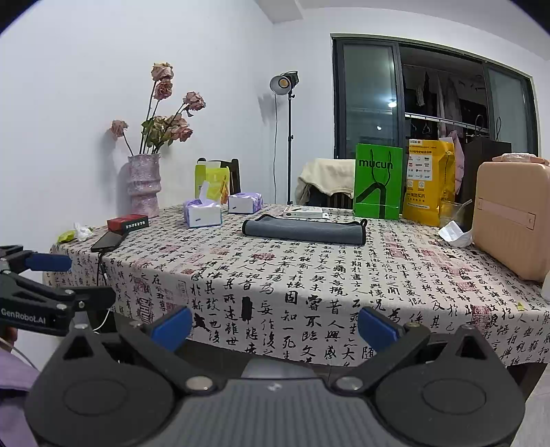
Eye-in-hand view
Q1. Quick one: depth of the spot at x=168, y=85? In inches, please.
A1. 25.1

Q2. Please report the distance between the lens and the spot at x=65, y=205. In inches, please.
A2. 23.6

Q3. Work out how far the spot at x=170, y=108 is from the camera's viewpoint. In inches, please.
A3. 39.0

Q4. the spot at x=366, y=141 further than 50 inches from cam
(Y/N)
A4. Y.

Q5. Is the spot at x=381, y=363 or is the spot at x=382, y=329 the farther one from the camera?
A5. spot at x=382, y=329

Q6. The spot at x=320, y=293 — depth? In inches, please.
A6. 13.4

